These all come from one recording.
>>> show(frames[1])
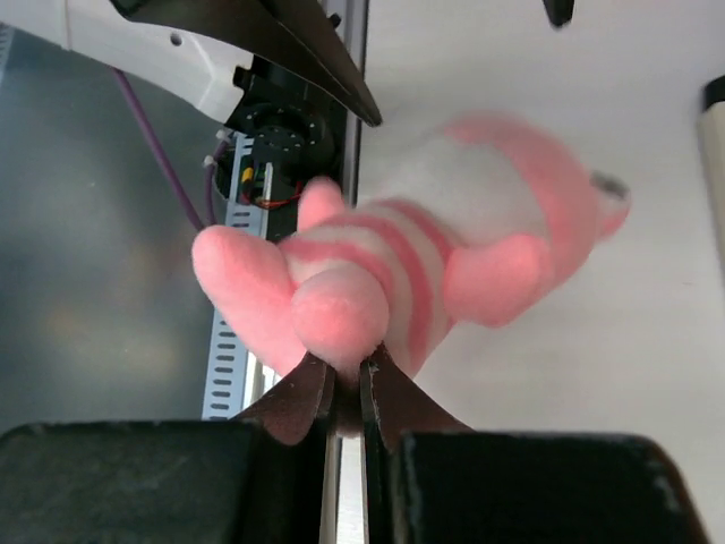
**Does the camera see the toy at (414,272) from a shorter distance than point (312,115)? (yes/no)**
Yes.

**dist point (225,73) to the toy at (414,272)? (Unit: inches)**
8.6

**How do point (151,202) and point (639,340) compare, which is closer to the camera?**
point (639,340)

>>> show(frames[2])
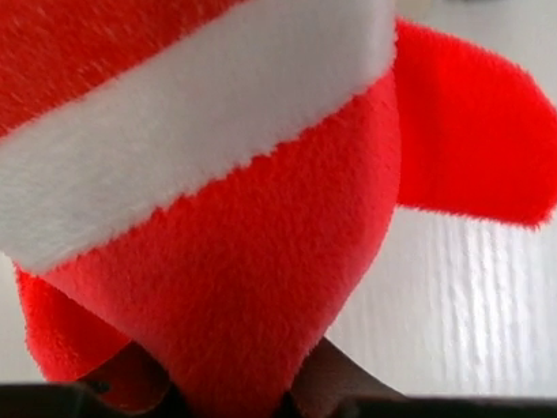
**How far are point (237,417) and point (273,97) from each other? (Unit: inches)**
1.8

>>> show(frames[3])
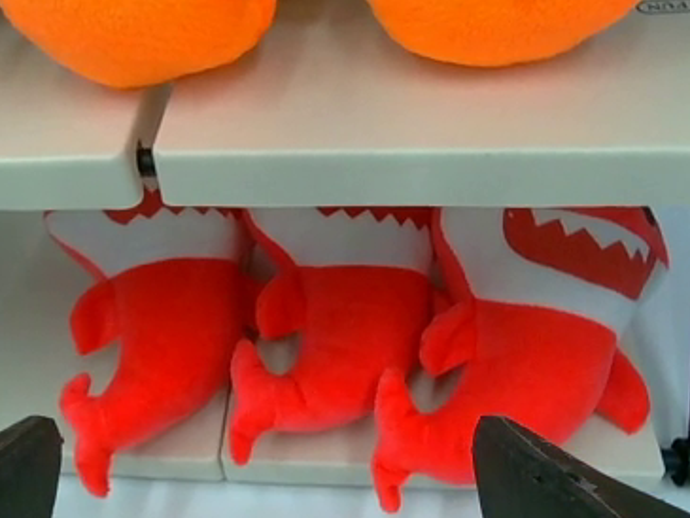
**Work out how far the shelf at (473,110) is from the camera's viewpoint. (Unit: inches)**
9.6

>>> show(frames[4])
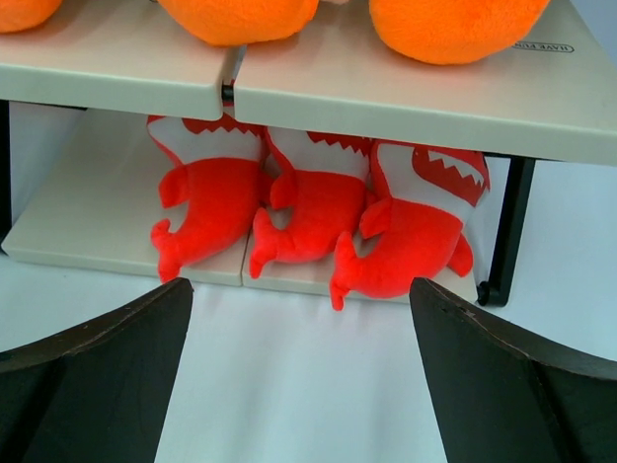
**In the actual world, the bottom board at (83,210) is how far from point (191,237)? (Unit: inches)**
5.6

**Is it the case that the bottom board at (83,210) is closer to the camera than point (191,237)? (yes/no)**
No.

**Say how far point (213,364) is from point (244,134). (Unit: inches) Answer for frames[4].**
8.3

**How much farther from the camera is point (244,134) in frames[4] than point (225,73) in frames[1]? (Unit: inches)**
2.8

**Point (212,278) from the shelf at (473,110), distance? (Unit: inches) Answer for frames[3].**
7.7

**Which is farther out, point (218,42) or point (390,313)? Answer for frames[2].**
point (390,313)

